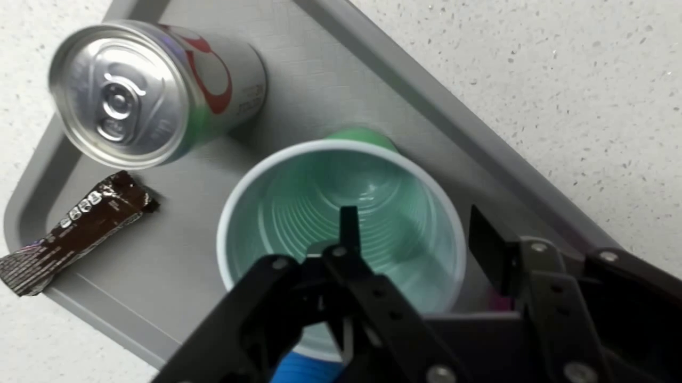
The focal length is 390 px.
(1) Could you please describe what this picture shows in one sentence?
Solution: A dark robotic gripper is held over a grey tray on a speckled white surface, with a pale green cup, a silver drink can and a small brown wrapped snack on the tray, and bits of other objects partly hidden.
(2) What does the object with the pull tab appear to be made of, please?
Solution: Metal, probably aluminium
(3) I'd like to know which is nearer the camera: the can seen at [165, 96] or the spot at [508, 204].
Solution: the can seen at [165, 96]
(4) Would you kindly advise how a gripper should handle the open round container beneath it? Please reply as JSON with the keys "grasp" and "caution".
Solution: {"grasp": "Place one finger inside the rim and one outside, then close gently on the wall", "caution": "Use light force, as the thin wall may bend, and avoid bumping nearby items"}
